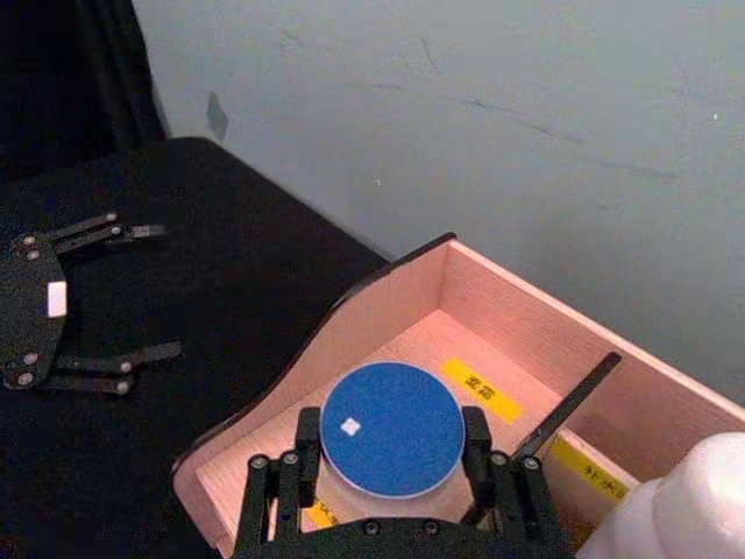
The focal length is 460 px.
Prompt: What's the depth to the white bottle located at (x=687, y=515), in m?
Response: I'd say 0.108 m.

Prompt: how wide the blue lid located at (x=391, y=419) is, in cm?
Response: Somewhere near 4.7 cm.

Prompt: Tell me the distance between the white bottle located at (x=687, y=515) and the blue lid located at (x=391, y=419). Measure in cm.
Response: My estimate is 8.3 cm.

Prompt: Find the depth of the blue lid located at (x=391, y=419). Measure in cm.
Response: Depth: 15.4 cm.

